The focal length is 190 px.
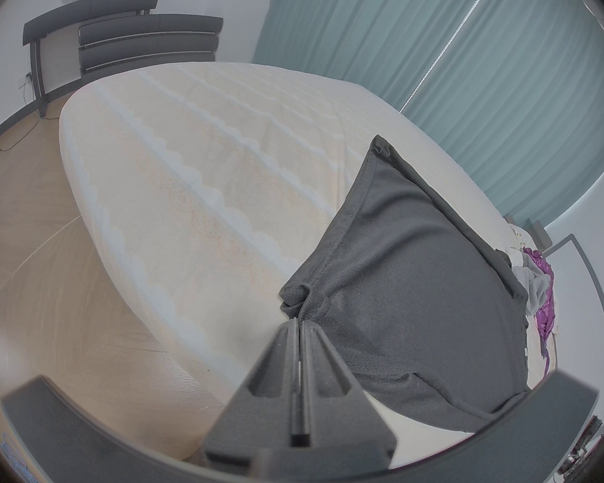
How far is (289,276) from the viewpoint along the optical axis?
12.9 centimetres

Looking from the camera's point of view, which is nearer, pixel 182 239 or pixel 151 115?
pixel 182 239

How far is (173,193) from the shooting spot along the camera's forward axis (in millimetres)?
122

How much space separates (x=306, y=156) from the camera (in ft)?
0.695

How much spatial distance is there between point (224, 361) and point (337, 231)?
0.126 m

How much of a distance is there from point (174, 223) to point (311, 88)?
51.8 centimetres

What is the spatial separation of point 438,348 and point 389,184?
0.205m

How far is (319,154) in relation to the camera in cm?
22.6

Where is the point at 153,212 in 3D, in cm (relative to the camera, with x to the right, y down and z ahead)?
(-10.6, -1.9, 11.0)

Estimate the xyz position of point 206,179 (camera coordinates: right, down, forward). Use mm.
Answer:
(-79, -51, 139)

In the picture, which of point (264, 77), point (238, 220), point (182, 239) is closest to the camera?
point (182, 239)

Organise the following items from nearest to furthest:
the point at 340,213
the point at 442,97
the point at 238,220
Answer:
the point at 238,220 → the point at 340,213 → the point at 442,97

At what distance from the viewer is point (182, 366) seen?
3.81 inches

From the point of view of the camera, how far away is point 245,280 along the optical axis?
0.116m

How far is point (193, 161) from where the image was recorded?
0.142 meters

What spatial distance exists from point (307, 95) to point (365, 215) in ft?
1.203

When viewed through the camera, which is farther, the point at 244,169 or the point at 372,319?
the point at 244,169

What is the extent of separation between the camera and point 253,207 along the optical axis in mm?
145

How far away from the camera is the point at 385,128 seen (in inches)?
18.35

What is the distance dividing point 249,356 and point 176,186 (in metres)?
0.132

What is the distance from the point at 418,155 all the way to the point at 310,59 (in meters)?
1.637

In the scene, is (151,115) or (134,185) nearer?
(134,185)

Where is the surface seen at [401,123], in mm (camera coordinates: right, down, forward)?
(464, -539, 696)
